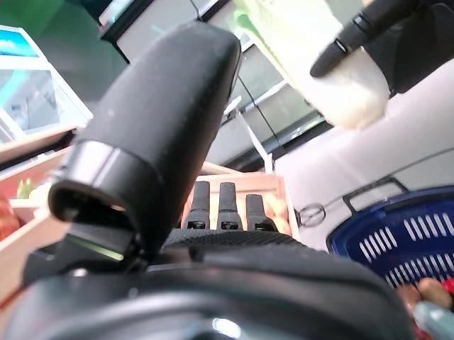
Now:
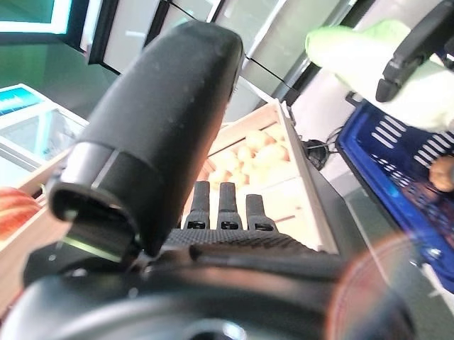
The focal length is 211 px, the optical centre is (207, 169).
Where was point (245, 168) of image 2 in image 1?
hidden
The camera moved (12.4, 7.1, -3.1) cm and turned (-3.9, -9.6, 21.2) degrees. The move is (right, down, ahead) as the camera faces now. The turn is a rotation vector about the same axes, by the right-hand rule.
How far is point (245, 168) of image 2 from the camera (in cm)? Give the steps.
In image 1: hidden, so can't triangulate
Depth ≈ 63.7 cm
